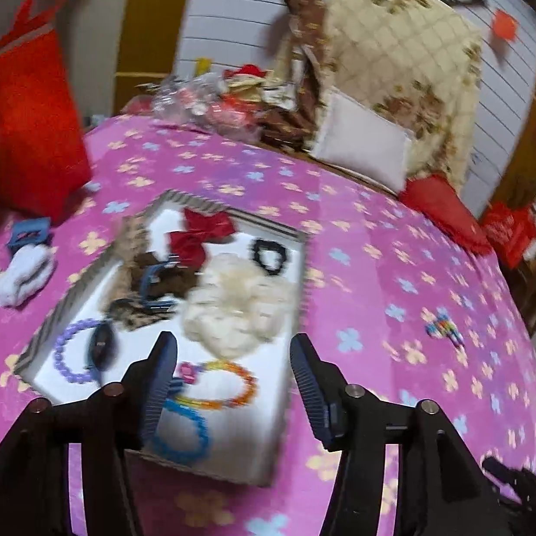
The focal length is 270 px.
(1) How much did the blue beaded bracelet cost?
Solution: The photo can't show what the bracelet cost.
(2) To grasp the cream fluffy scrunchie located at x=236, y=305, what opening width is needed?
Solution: approximately 9.5 centimeters
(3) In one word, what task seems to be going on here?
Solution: Sorting
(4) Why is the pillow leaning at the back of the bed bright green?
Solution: It's not green; it's whitish.
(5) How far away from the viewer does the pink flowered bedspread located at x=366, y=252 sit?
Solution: approximately 45.1 centimeters
